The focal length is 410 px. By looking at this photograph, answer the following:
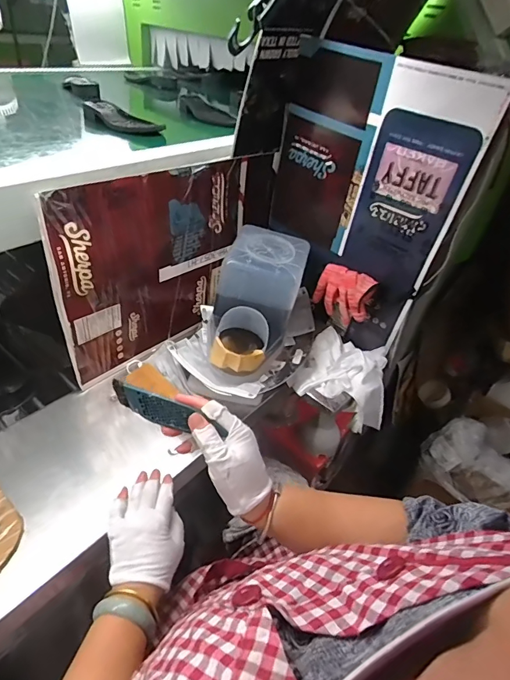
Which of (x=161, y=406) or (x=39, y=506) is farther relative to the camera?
(x=39, y=506)

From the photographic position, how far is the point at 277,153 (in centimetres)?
76.5

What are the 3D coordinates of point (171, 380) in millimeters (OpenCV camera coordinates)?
(-147, 71, 713)

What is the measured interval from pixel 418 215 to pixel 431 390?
0.808 metres

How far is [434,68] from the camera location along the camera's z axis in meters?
0.539

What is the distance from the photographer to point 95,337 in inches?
25.41

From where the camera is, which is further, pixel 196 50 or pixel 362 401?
pixel 196 50

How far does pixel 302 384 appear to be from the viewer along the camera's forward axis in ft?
2.350

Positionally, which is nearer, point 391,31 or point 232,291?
point 232,291

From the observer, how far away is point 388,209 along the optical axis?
65.7cm

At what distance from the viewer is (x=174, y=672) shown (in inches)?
10.28

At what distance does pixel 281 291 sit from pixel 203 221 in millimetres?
194

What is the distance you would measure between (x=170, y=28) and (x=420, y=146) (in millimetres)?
1145

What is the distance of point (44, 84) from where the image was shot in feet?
4.432

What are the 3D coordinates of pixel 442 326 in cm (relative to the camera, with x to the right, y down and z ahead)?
(56.0, -4.0, 126.6)

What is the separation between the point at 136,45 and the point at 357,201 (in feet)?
3.979

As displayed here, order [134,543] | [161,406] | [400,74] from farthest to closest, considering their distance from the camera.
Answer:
[400,74] > [134,543] > [161,406]

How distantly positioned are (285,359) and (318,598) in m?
0.462

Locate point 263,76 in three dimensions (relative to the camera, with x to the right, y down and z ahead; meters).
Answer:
(0.012, -0.408, 0.634)

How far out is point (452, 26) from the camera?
825mm

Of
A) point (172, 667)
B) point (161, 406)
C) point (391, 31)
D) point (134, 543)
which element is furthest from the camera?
point (391, 31)

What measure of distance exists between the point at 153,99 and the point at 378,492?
1522 mm

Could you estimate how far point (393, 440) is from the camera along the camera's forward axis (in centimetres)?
144.9
